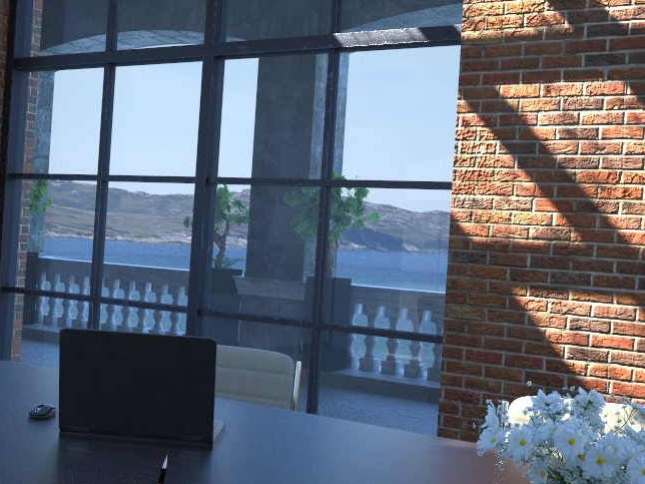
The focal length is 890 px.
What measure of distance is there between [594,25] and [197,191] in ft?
8.48

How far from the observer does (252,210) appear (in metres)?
5.45

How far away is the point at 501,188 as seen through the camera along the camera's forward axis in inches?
167

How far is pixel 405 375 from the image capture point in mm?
4960

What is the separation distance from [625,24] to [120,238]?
3.44 metres

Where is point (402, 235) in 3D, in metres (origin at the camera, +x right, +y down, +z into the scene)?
(0.44, -0.03, 5.00)

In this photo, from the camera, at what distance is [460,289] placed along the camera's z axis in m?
4.33

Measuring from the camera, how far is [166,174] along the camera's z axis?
5765mm

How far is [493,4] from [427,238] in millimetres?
1306

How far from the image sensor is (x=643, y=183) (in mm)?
3966

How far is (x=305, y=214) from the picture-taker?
5.28 meters

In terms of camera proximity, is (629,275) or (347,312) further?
(347,312)

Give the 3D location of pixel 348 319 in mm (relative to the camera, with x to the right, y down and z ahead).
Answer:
(145, 443, 5131)

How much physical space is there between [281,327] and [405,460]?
3133 mm

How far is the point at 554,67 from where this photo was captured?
4155 mm

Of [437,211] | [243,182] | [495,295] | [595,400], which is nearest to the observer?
[595,400]

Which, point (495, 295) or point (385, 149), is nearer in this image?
point (495, 295)

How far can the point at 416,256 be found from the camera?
4.95m

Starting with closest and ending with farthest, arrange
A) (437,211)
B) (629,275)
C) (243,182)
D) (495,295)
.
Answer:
(629,275) → (495,295) → (437,211) → (243,182)

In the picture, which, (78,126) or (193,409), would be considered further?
(78,126)

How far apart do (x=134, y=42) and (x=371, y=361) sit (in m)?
2.69

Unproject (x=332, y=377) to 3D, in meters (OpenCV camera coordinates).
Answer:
(0.05, 0.78, 5.17)

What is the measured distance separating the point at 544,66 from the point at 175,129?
2.53 meters
